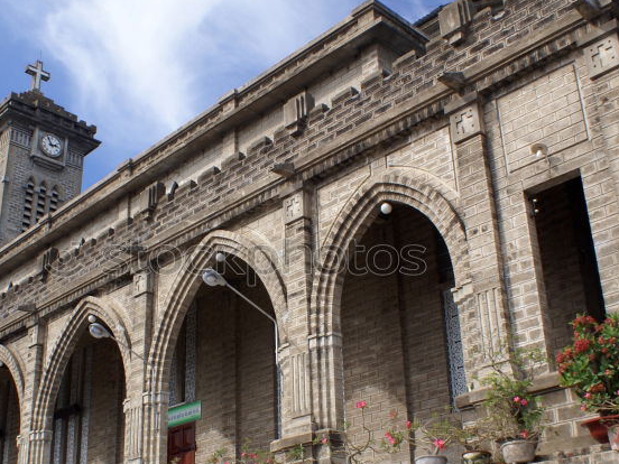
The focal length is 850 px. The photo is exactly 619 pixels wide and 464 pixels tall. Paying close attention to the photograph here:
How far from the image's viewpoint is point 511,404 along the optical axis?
10305 mm

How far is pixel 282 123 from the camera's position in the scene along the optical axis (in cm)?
2089

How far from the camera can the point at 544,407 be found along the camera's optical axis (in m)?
10.3

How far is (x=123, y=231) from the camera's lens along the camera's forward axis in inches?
743

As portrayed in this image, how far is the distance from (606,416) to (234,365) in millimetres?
11381

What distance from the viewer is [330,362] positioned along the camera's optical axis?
523 inches

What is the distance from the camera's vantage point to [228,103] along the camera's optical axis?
73.3 ft

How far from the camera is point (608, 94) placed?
11334 millimetres

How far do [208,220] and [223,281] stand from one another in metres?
1.51

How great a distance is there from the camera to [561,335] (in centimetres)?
1430

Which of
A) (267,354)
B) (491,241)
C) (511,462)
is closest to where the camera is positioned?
(511,462)

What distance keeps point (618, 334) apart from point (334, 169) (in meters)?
6.42

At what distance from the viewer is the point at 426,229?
54.0 ft

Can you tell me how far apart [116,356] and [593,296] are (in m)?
12.8

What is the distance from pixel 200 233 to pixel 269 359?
139 inches

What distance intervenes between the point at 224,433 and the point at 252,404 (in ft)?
3.28

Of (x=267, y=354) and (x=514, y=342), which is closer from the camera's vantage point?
(x=514, y=342)

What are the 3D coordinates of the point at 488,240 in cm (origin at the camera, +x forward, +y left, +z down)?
(1169, -238, 12)

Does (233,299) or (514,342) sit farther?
(233,299)

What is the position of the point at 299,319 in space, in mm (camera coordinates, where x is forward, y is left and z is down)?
(13840, 161, 1430)

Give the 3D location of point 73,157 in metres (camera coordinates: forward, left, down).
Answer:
(42.60, 11.97, -3.79)

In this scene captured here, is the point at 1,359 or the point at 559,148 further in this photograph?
the point at 1,359

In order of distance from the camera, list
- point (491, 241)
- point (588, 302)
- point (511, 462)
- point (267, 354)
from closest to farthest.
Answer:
point (511, 462), point (491, 241), point (588, 302), point (267, 354)
